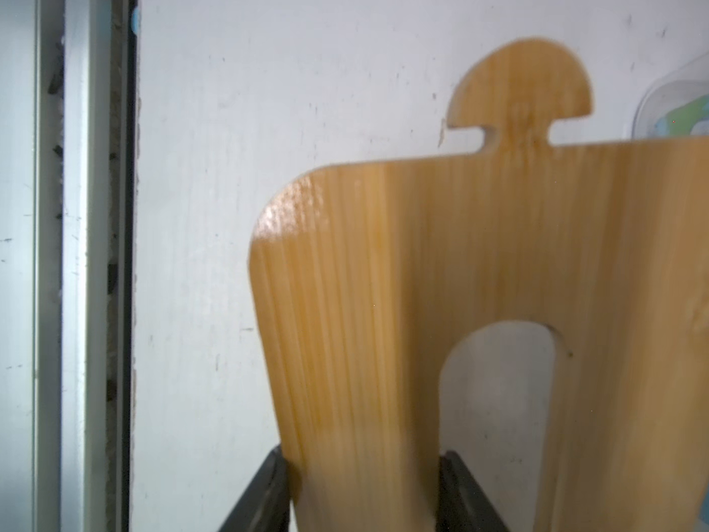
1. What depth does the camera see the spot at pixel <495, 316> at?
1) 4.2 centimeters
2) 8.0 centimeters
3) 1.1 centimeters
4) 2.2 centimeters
2) 8.0 centimeters
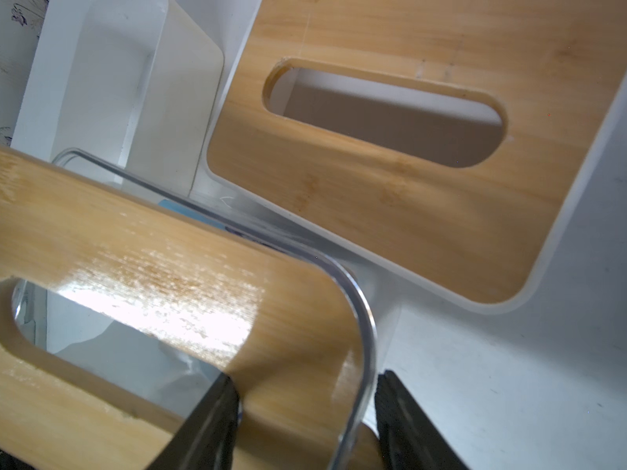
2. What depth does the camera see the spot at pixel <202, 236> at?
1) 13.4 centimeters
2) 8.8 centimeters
2) 8.8 centimeters
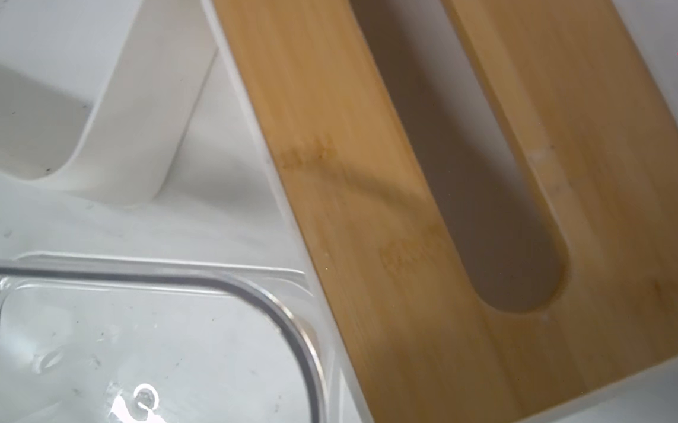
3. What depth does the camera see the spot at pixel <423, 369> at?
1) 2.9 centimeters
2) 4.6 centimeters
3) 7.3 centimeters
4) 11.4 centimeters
4) 11.4 centimeters
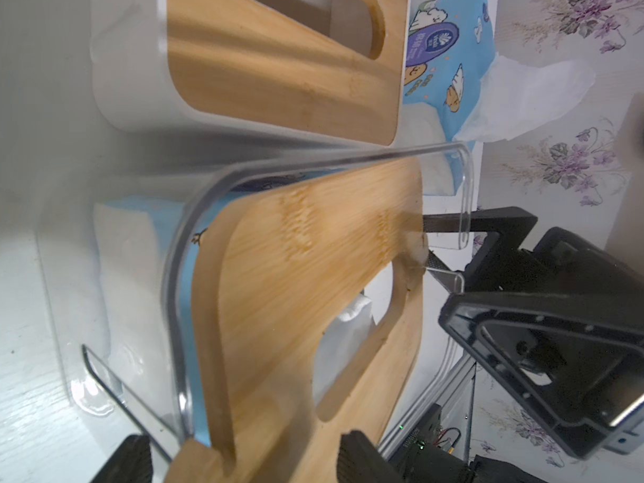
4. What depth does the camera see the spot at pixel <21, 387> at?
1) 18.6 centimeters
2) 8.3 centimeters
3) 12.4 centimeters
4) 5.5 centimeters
3) 12.4 centimeters
